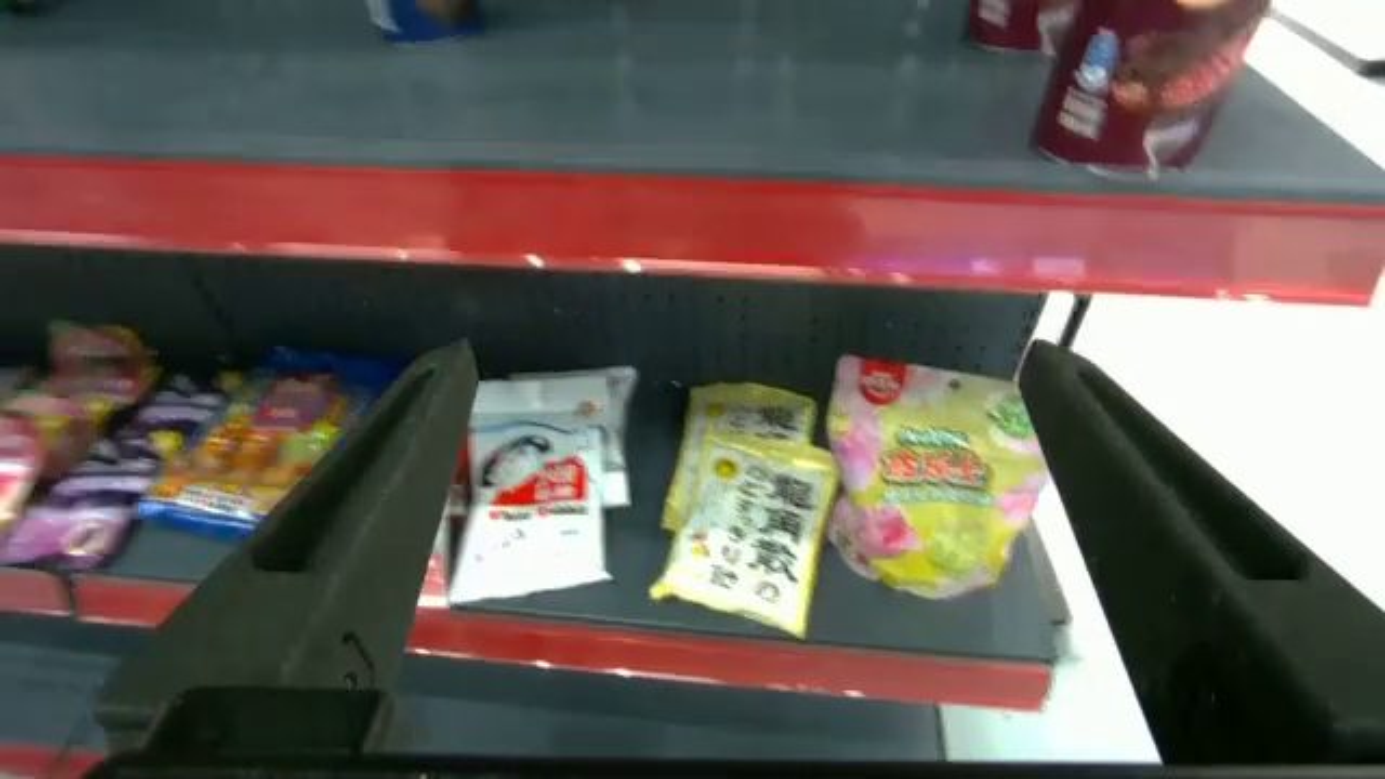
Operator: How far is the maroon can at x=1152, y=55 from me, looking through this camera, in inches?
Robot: 10.2 in
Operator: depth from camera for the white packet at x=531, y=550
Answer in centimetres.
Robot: 64.2 cm
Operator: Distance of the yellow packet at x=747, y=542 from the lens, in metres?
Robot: 0.646 m
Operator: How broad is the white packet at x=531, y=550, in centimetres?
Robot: 12.0 cm
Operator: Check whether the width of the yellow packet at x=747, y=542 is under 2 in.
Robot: Nope
